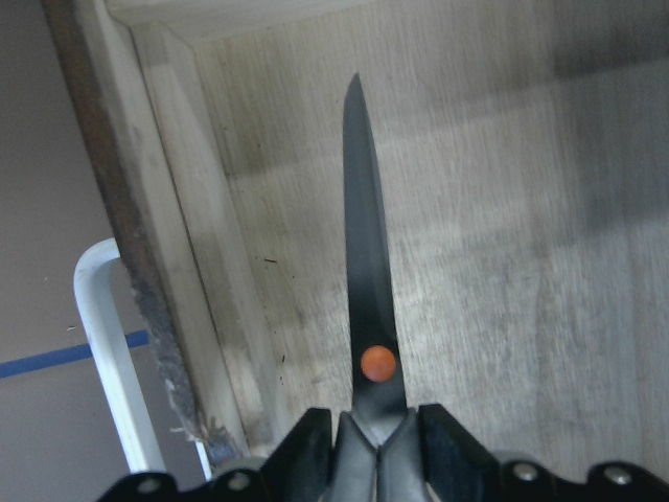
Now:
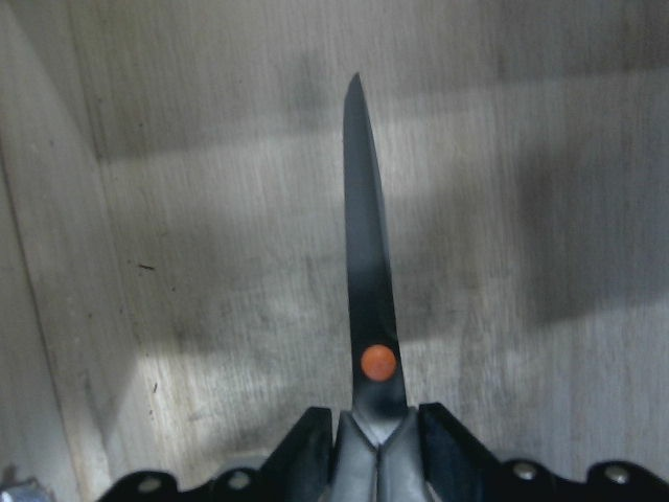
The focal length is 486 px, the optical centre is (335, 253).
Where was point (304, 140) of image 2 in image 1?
[393, 145]
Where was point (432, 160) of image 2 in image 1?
[502, 151]
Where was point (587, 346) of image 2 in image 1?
[647, 299]
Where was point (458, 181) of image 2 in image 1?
[525, 167]
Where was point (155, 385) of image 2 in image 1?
[283, 356]
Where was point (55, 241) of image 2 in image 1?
[216, 246]
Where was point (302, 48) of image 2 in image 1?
[386, 68]
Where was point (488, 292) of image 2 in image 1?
[557, 259]
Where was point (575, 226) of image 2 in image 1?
[630, 196]
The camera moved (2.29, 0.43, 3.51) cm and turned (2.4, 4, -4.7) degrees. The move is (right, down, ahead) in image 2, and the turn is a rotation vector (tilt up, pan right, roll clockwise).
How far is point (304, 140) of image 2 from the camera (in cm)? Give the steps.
In image 1: (393, 145)
Lens distortion: small
With the camera's turn undone = (393, 145) rotated by (-2.4, -4, 4.7) degrees = (366, 170)
Parallax in x = 366 - 304 = 62 px
Pixels from centre = 366 - 335 = 31 px
Depth = (focal length * move right - pixels from centre * move ahead) / parallax = (486 * 2.29 - 31 * 3.51) / 62 = (1112.94 - 108.81) / 62 = 1004.13 / 62 = 16.2 cm
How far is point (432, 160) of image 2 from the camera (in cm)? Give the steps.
In image 1: (502, 151)
Lens distortion: small
With the camera's turn undone = (502, 151) rotated by (-2.4, -4, 4.7) degrees = (471, 186)
Parallax in x = 471 - 432 = 39 px
Pixels from centre = 471 - 335 = 136 px
Depth = (focal length * move right - pixels from centre * move ahead) / parallax = (486 * 2.29 - 136 * 3.51) / 39 = (1112.94 - 477.36) / 39 = 635.58 / 39 = 16.3 cm
